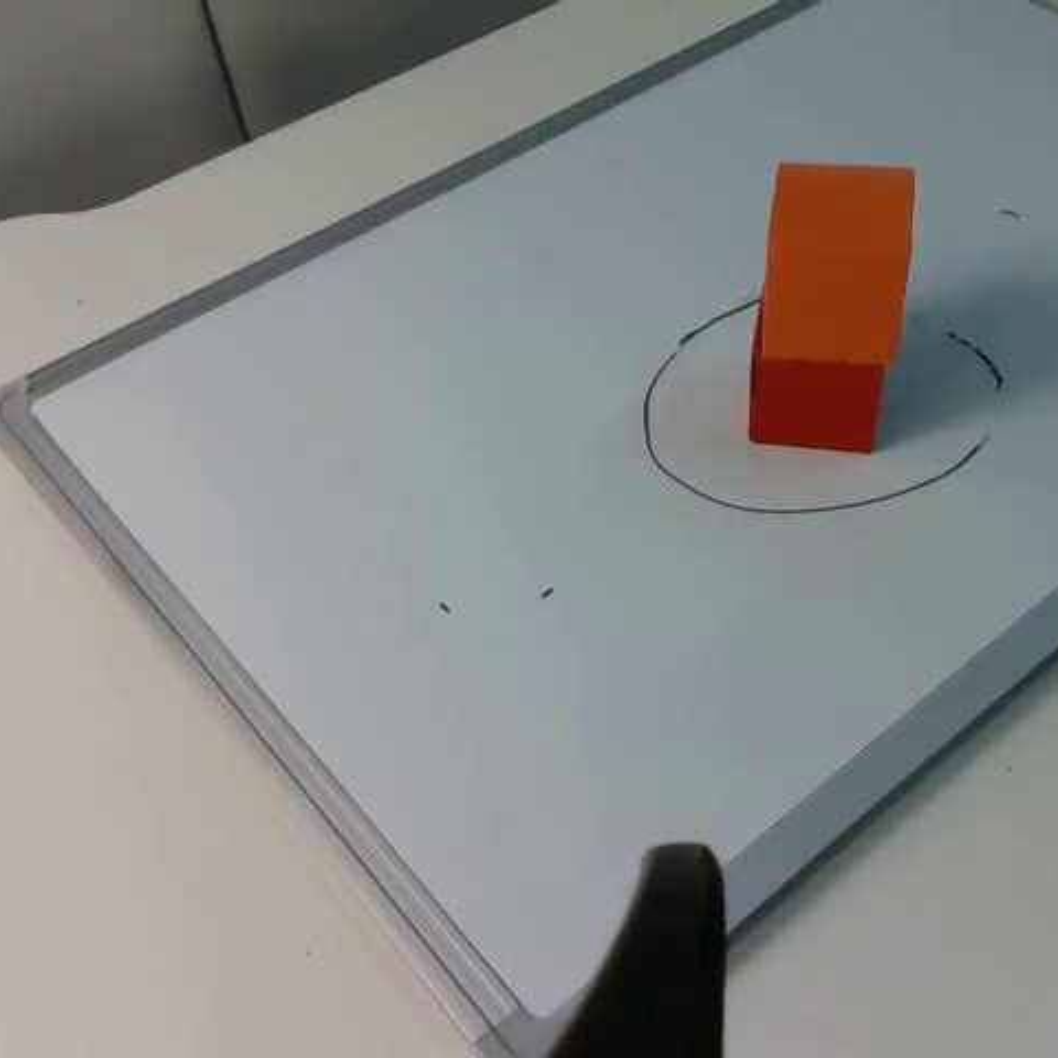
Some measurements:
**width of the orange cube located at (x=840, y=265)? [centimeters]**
5.2 centimeters

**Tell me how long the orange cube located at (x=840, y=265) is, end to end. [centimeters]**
10.8 centimeters

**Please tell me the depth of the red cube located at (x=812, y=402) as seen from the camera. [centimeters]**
51.8 centimeters

